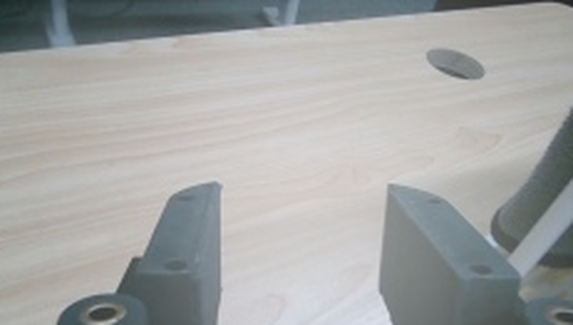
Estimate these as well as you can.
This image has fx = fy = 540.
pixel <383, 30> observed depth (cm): 48.8
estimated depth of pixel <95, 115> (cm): 31.7
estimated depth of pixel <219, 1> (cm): 197.6
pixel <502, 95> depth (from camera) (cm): 43.7
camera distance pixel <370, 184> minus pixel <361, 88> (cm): -8.4
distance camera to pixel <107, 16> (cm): 172.5
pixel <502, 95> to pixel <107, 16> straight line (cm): 154.4
